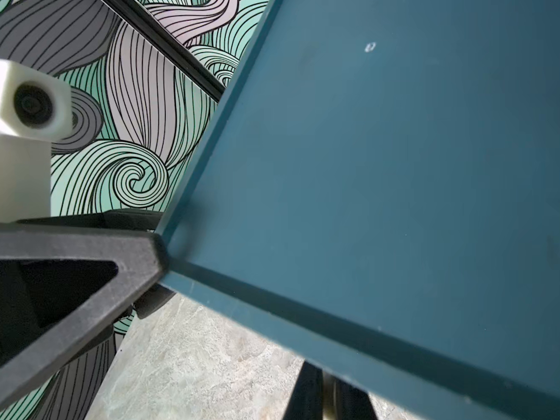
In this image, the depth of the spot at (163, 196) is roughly 67.9 cm.
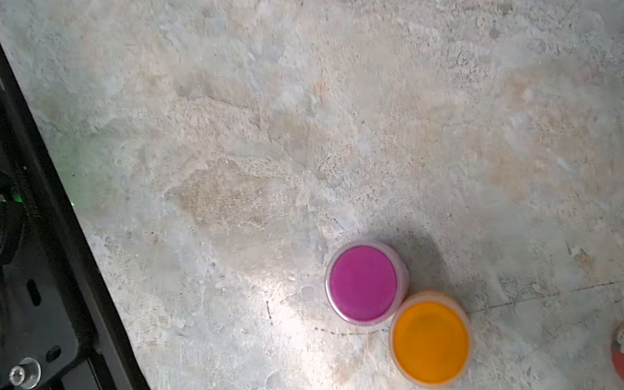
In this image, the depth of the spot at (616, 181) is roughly 15.8 cm.
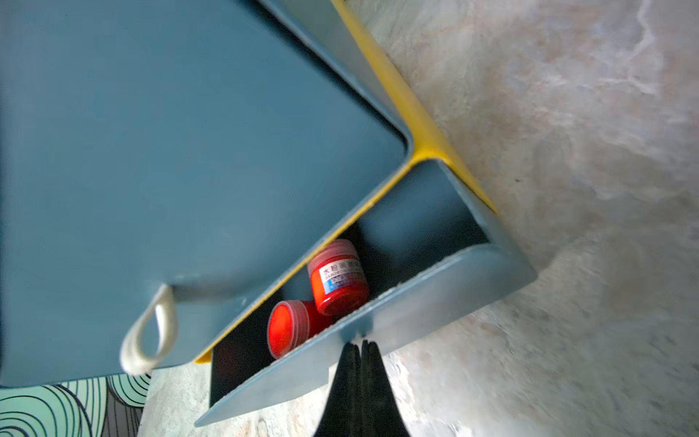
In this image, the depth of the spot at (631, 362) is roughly 8.1 cm.
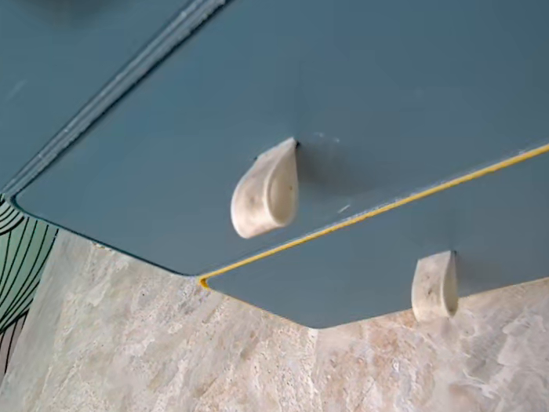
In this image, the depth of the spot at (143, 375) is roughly 37.1 cm.
